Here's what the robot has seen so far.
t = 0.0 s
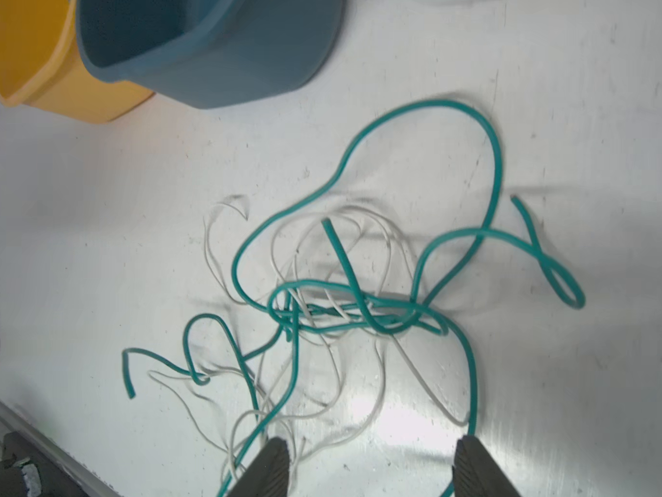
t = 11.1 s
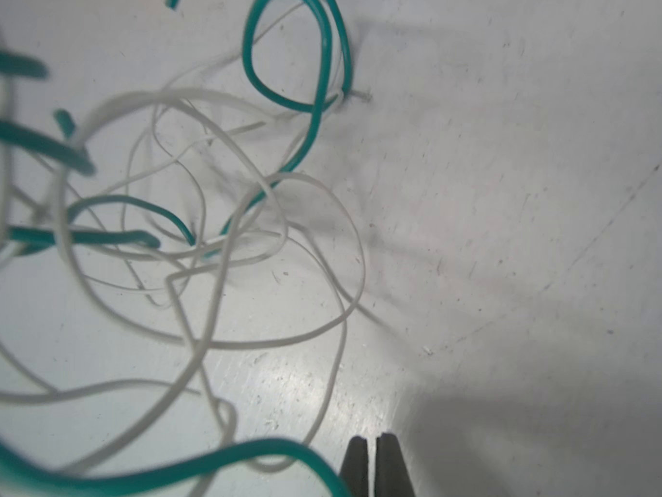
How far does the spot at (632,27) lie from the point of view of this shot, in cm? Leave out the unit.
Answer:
9.5
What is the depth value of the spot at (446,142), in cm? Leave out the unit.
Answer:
11.7
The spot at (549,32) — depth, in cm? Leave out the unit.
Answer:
10.8
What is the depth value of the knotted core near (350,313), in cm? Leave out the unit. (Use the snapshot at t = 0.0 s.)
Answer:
16.8
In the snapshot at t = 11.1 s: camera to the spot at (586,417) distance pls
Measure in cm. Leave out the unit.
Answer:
8.0
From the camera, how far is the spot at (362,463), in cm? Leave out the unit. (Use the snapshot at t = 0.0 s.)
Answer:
15.6
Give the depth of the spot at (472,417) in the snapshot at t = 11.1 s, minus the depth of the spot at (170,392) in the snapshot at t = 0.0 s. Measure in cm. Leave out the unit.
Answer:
-17.7
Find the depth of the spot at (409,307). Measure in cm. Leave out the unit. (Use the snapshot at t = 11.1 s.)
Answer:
11.2
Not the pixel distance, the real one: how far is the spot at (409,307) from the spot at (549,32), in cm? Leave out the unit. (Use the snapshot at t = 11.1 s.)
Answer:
10.0
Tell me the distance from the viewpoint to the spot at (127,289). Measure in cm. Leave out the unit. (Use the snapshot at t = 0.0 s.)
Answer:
32.5
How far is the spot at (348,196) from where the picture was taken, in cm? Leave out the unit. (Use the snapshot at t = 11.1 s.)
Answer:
13.3
